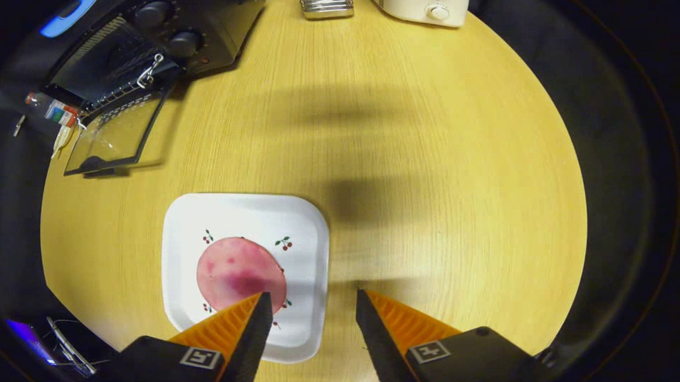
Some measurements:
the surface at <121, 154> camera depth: 21 centimeters.
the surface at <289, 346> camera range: 16 centimeters.
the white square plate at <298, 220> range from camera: 18 centimeters.
